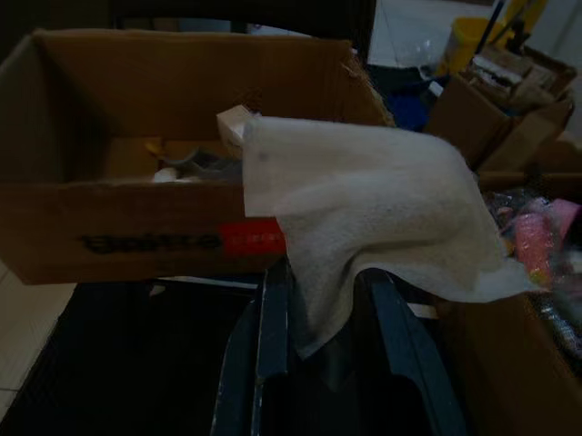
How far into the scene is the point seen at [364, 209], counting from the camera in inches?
3.7 in.

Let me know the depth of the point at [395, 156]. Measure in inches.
4.0 in.

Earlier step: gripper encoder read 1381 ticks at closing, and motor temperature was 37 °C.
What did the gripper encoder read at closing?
1381 ticks

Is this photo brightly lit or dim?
It is dim, with much of the scene in shadow.

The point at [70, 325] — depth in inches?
31.3 in.

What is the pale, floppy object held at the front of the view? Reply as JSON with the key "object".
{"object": "cloth"}

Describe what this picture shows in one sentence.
A dark gripper holds a white cloth in front of an open cardboard box, with more boxes of assorted items to the right.

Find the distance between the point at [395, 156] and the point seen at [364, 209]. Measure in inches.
0.8 in.

